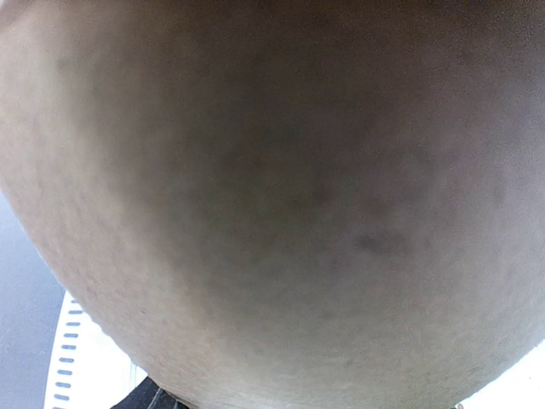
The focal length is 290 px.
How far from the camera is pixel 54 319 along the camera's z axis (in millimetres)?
195

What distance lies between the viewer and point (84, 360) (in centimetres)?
17.1

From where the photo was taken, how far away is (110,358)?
0.18 m

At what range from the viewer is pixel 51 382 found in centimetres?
15.5

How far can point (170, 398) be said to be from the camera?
0.06m

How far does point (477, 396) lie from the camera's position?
0.14 m
